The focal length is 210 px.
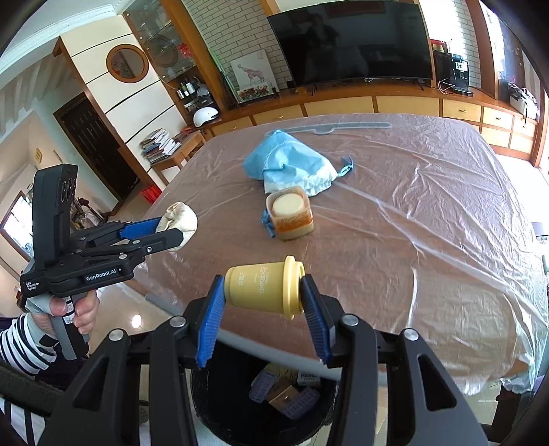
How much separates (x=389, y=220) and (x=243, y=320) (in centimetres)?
18.7

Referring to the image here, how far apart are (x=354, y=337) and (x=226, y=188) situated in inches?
12.80

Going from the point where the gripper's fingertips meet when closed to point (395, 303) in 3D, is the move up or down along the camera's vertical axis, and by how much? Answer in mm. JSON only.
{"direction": "down", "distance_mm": 27}

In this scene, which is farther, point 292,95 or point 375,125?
point 292,95

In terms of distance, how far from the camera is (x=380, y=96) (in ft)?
3.792

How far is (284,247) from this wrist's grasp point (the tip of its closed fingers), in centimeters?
10.8

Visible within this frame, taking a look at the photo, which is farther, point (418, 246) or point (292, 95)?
point (292, 95)

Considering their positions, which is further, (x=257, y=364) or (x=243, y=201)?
(x=257, y=364)

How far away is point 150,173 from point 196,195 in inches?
70.94

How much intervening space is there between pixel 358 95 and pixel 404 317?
5.359 ft

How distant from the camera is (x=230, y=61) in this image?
163.3 centimetres

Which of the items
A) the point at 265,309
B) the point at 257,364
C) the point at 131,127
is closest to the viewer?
the point at 265,309

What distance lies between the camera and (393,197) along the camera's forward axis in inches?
8.60

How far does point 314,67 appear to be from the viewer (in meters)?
1.304

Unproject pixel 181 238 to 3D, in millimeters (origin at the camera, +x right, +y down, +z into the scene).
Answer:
(-82, 7, 196)

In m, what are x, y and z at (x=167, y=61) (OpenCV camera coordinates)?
(-1.067, -1.864, 1.566)

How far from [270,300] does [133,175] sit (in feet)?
11.821

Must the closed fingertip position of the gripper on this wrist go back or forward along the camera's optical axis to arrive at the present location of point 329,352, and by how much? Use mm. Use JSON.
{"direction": "back", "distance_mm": 67}

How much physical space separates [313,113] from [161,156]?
137.7 cm

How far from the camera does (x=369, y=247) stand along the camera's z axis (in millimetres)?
195

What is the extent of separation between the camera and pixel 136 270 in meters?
0.304

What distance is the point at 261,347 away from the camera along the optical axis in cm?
15.3

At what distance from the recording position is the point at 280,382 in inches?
13.91

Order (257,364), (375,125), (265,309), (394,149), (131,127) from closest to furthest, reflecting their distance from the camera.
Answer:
(265,309)
(394,149)
(375,125)
(257,364)
(131,127)

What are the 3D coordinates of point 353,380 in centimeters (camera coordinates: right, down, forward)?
(2.5, 4.2, 4.5)

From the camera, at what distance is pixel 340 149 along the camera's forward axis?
0.312m

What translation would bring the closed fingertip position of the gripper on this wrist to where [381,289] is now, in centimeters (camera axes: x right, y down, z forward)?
(10.4, 1.6, 3.6)
